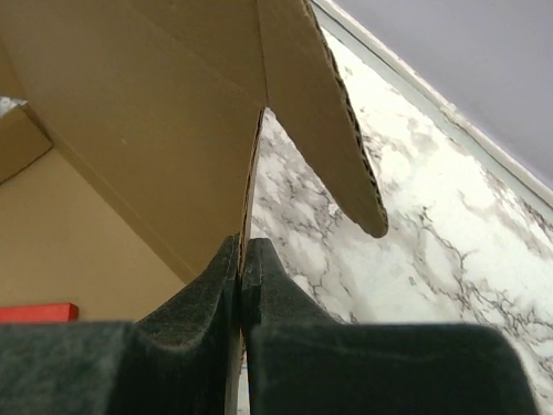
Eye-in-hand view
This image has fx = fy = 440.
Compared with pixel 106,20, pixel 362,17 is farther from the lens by 0.320 meters.
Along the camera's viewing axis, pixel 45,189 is 0.384 meters out.
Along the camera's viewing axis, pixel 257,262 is 0.116 meters out.
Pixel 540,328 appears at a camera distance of 0.356 meters.
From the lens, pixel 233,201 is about 0.185 meters away.
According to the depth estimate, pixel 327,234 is 0.383 meters from the camera.
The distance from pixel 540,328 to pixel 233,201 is 0.304 meters.
